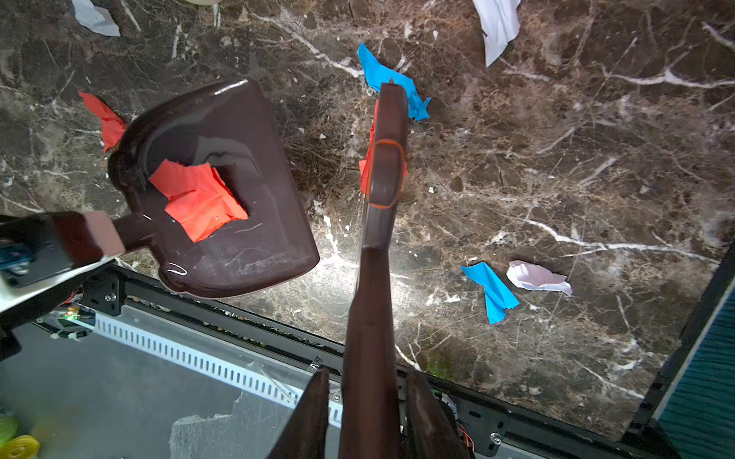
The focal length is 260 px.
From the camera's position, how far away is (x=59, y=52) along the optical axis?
36.2 cm

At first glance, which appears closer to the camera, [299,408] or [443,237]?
[299,408]

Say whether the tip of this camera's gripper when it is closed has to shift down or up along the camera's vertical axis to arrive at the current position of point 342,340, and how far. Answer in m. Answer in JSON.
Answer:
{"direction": "down", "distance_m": 0.087}

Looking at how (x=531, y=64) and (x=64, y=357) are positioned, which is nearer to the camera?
(x=531, y=64)

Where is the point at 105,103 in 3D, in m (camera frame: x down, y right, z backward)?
(-0.180, -0.368, -0.366)

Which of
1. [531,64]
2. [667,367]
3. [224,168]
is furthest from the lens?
[667,367]

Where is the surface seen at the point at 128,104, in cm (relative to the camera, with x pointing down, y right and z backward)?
(-17.6, -33.0, -36.0)

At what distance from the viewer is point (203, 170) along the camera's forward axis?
0.732ft

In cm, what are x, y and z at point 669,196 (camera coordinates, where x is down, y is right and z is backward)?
(-4.3, 32.4, -27.5)

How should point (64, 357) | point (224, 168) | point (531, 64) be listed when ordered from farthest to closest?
point (64, 357) → point (531, 64) → point (224, 168)

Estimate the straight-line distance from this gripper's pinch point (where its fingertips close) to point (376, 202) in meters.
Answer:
0.076

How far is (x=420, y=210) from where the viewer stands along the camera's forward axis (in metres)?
0.321

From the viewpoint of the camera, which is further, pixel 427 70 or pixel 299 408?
pixel 427 70

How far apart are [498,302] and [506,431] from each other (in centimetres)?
17.9

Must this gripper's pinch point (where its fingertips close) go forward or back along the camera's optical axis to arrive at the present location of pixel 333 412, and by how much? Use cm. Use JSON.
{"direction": "back", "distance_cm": 2.4}

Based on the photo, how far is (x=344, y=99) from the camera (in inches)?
12.26

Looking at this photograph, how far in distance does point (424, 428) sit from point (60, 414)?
0.800m

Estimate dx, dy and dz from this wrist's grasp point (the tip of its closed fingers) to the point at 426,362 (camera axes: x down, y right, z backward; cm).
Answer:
(11.1, 8.8, -26.8)

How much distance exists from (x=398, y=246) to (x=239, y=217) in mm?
188

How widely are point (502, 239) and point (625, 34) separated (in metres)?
0.219

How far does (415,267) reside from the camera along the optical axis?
0.335 m

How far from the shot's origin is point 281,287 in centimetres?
37.3

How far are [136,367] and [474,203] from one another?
59.7cm

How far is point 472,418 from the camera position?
0.832 feet

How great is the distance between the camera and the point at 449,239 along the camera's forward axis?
321 mm

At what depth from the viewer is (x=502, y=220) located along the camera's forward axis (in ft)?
1.007

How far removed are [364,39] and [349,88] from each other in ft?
0.166
